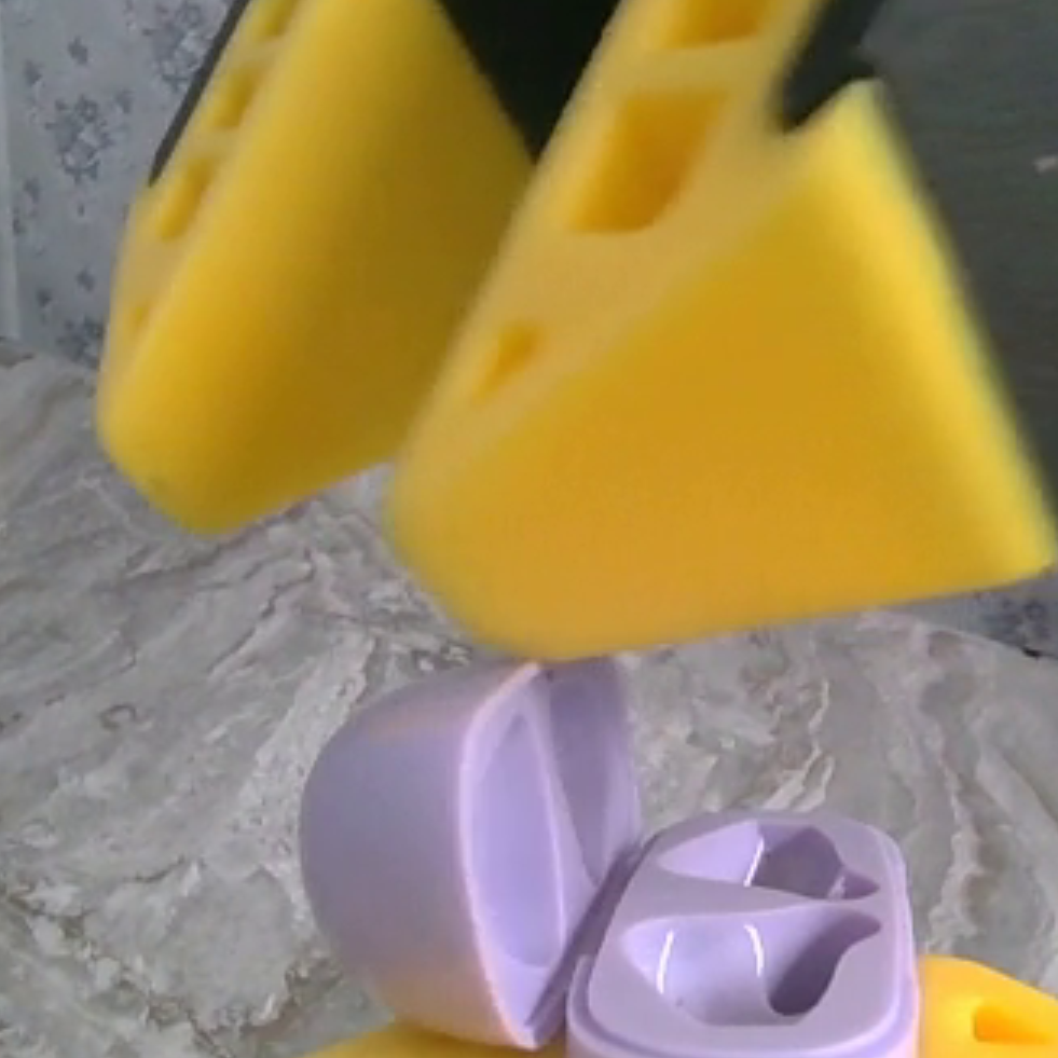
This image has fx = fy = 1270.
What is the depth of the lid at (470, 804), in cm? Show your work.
Real span ≈ 2.0 cm
Edges: (470, 668), (470, 1040)
Span in the image = 1040 - 668 = 372 px
Depth = focal length · real span / span in the image = 1270 · 2.0 / 372 = 6.8 cm
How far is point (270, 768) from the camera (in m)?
0.47
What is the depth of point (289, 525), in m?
0.60
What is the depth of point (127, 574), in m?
0.54
